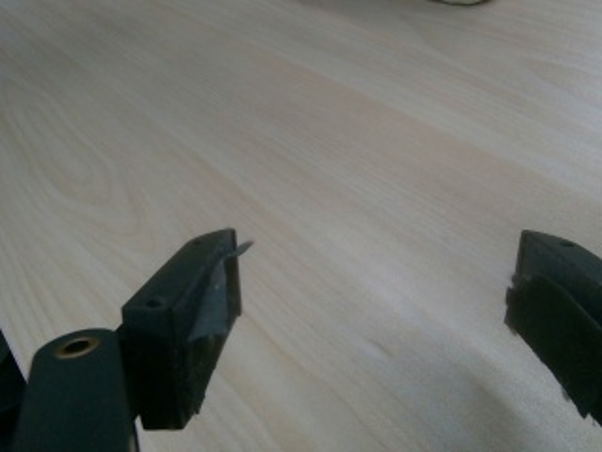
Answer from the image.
<question>Find out if the spot at x=12, y=322 is farther than 25 centimetres from the camera
Reply YES or NO.</question>
<answer>NO</answer>
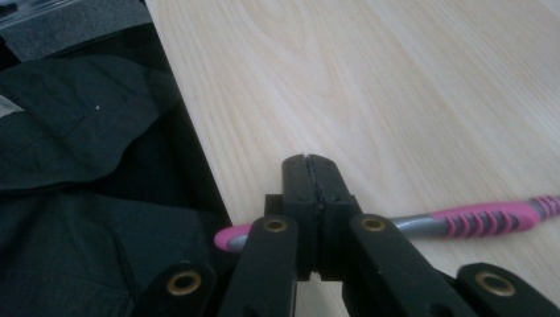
<question>Find out if the spot at x=235, y=233 is farther than 4 centimetres from the camera
Reply YES or NO.</question>
<answer>YES</answer>
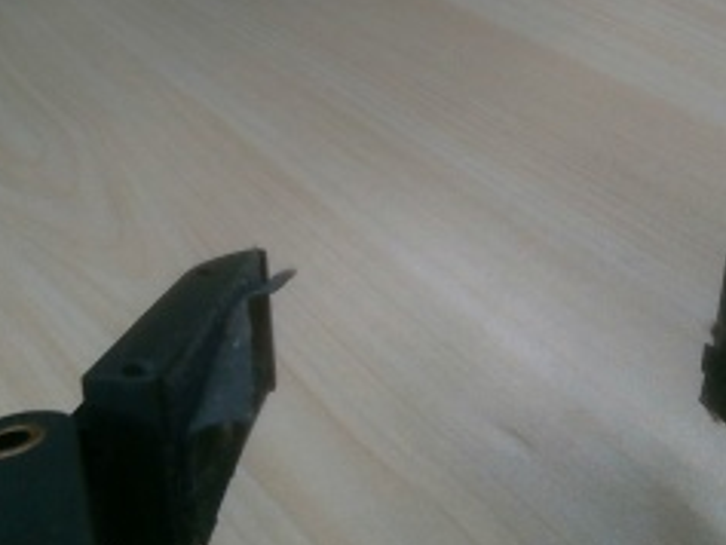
<question>Find out if the spot at x=488, y=292 is farther than 7.3 centimetres from the camera
Reply YES or NO.</question>
<answer>YES</answer>
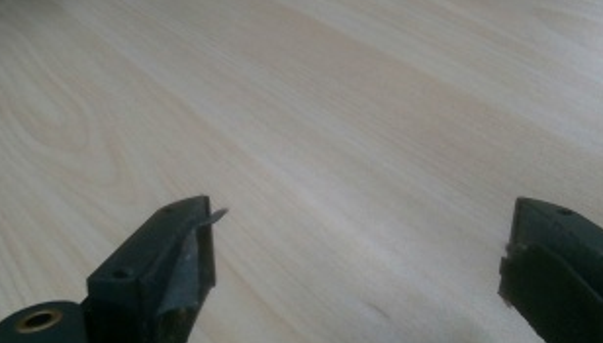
<question>Find out if the spot at x=425, y=85 is farther than 9 centimetres from the camera
Reply YES or NO.</question>
<answer>YES</answer>
